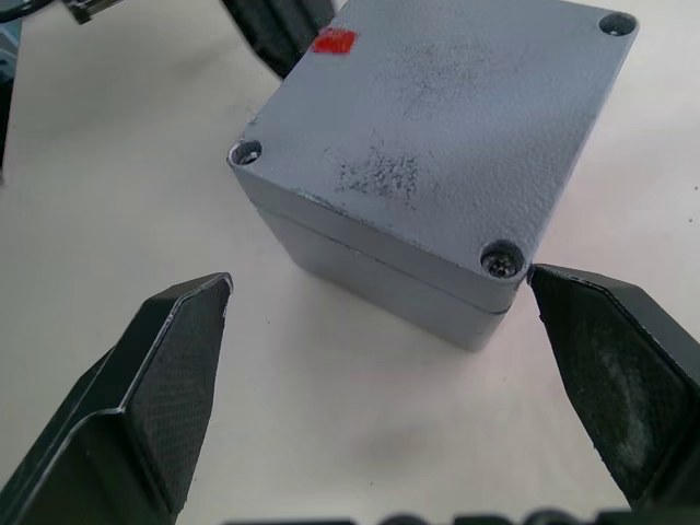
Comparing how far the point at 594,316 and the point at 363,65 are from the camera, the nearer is the point at 594,316.
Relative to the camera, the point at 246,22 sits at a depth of 13.7 cm.
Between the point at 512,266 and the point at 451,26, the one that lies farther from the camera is the point at 451,26.
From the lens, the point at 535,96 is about 10.0 cm away.
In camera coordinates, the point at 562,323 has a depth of 8.9 cm.
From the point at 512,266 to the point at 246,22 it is 11.4 cm.
